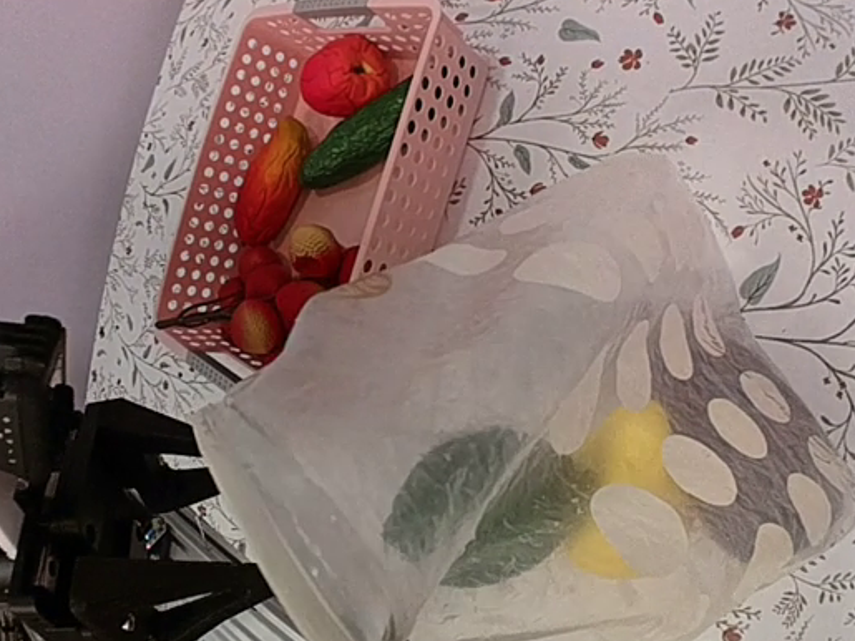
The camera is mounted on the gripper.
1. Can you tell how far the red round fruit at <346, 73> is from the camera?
Roughly 0.382 metres.
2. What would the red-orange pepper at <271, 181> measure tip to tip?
Roughly 0.112 metres.
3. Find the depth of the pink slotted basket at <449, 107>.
Roughly 0.345 metres.
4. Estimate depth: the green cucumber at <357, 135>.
Roughly 0.390 metres.
